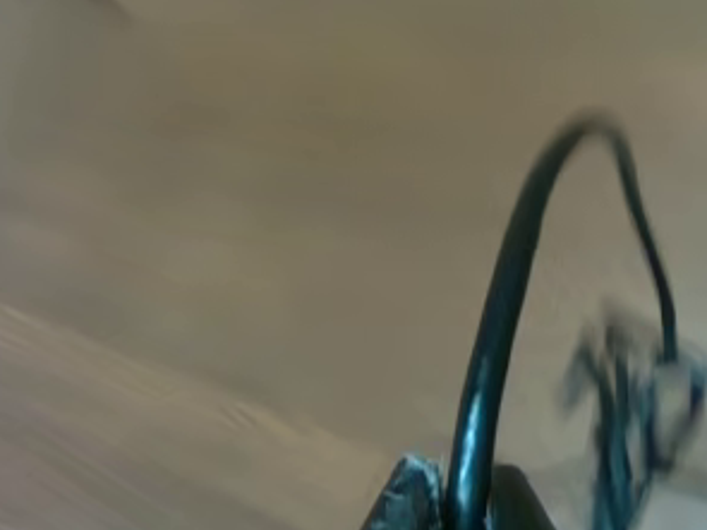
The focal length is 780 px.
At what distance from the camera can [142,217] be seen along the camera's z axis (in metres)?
0.872

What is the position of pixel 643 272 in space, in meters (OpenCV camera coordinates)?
(0.211, 0.006, 0.542)

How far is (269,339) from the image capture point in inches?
27.81

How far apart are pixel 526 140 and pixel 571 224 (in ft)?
0.317

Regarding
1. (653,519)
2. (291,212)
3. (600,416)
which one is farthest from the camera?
(291,212)

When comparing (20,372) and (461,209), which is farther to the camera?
(20,372)

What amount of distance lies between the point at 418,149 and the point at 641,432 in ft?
1.073

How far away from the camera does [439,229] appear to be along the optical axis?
0.656 metres

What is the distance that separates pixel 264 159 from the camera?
2.659 feet

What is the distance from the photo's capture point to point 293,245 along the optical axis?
0.737 m

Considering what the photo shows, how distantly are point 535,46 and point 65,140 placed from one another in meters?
0.618

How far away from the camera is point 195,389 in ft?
2.386

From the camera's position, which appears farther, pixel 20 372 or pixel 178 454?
pixel 20 372

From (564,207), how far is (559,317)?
0.093 m

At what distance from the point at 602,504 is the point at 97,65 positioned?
0.856m

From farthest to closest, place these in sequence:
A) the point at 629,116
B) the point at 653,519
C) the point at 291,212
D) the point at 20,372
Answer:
the point at 20,372, the point at 291,212, the point at 629,116, the point at 653,519

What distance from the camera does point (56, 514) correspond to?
2.476 ft

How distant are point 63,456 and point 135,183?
29.6 centimetres

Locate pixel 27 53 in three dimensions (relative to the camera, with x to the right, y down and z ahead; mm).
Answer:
(-389, -259, 1002)

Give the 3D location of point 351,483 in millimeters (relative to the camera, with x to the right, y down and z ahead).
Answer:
(2, 163, 604)

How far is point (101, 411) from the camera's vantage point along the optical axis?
77.9cm

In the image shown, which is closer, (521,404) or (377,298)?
(521,404)

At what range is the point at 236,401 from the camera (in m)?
0.696
